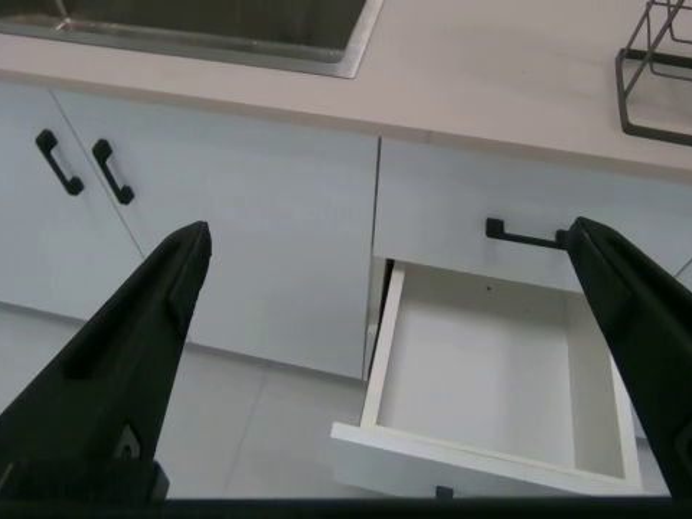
The estimated depth of the spot at [385, 71] from the camera is 20 in.
How much farther the spot at [436, 248] is than the spot at [652, 365] from the camera: 19 in.
In this image, the depth of the drawer seen at [490, 382] is roughly 27 in.
By my estimate, the spot at [12, 378] is 41 in from the camera.
Seen from the camera, the spot at [232, 203] lies at a depth of 24 in.
Looking through the camera, the spot at [665, 414] is about 3 in away.
